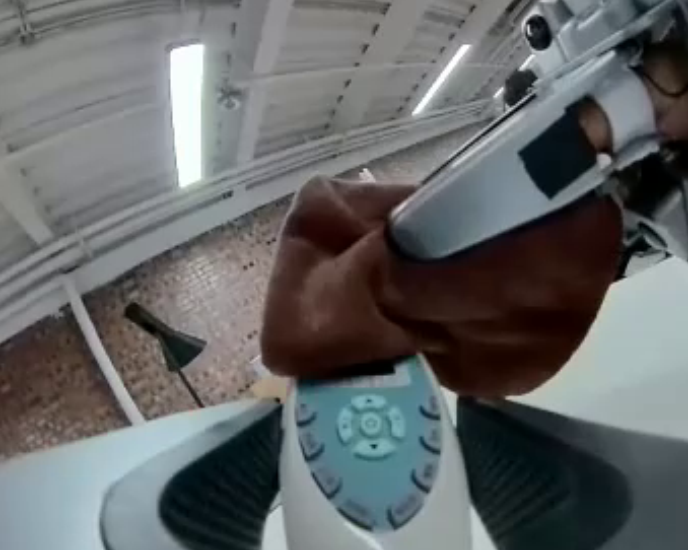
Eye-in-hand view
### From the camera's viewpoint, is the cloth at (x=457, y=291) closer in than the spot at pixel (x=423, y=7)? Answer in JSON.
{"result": true}

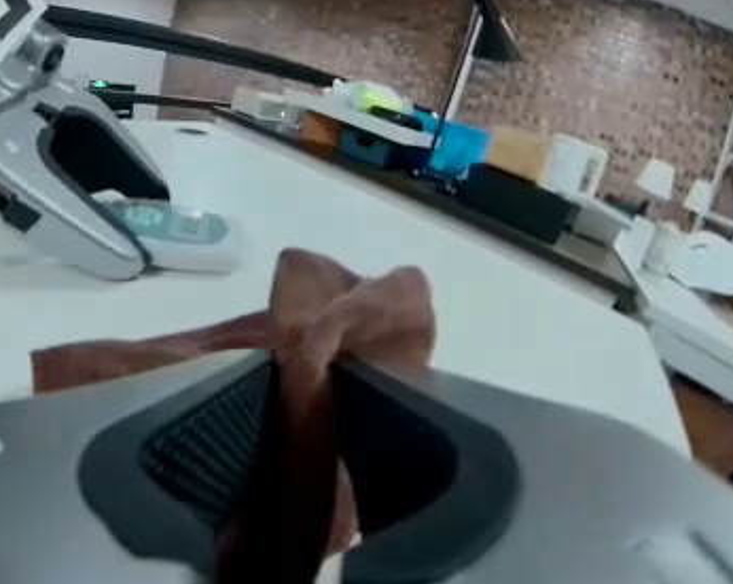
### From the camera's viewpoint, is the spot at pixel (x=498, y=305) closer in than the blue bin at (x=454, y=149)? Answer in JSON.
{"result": true}

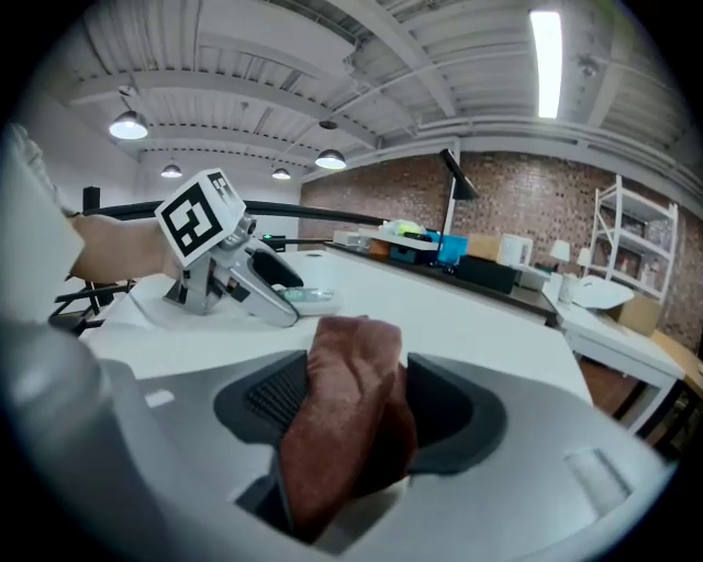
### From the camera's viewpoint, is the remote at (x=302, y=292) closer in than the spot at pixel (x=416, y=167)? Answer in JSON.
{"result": true}

